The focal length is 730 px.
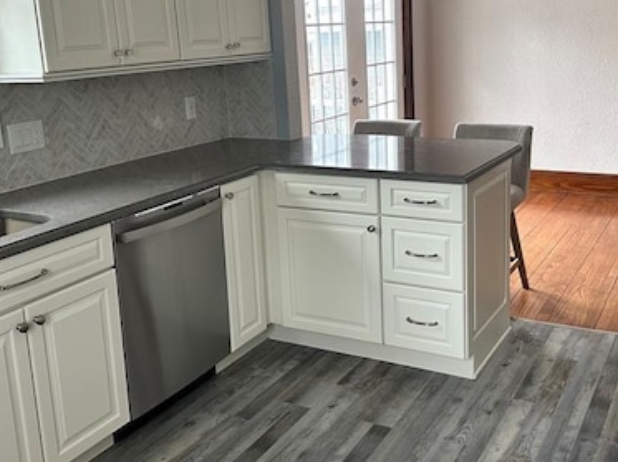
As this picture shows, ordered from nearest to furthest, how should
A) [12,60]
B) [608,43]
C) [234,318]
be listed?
[12,60] → [234,318] → [608,43]

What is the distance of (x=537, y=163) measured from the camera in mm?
6137

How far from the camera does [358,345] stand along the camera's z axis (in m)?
3.27

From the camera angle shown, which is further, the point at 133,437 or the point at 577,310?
the point at 577,310

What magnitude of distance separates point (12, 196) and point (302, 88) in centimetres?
224

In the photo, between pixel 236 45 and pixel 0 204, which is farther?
pixel 236 45

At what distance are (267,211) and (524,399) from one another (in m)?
1.32

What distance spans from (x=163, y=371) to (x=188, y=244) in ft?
1.57

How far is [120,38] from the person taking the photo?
287cm

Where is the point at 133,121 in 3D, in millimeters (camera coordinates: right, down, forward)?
(-797, -501, 3357)

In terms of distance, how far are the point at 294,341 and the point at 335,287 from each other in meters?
0.44

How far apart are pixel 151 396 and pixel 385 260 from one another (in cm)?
104

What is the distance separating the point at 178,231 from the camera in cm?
276

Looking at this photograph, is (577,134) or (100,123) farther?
(577,134)

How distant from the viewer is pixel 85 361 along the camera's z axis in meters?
2.47

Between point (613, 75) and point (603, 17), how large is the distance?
1.53 feet

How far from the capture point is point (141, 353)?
269 centimetres

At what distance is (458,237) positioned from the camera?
2.80m

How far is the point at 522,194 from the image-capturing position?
3834 mm

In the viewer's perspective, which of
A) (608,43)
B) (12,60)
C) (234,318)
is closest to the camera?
(12,60)

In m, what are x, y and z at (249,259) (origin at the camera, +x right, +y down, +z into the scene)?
(-0.25, 0.12, 3.19)

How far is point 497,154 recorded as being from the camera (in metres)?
3.05

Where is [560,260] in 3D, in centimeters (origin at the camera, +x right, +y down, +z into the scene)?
(155, 18, 442)
